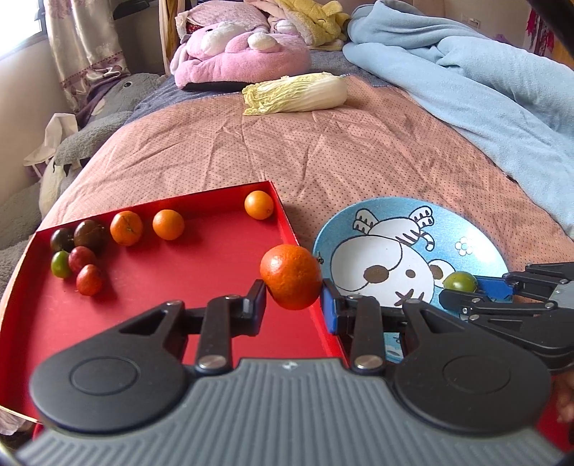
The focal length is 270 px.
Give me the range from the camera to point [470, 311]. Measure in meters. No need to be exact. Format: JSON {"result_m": 0.16}
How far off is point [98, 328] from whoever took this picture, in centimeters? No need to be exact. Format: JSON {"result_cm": 19}
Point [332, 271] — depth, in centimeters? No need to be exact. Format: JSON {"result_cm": 24}
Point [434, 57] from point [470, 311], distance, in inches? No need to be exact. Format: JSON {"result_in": 30}
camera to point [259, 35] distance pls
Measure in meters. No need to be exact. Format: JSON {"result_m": 0.49}
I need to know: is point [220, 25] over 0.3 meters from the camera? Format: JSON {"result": true}
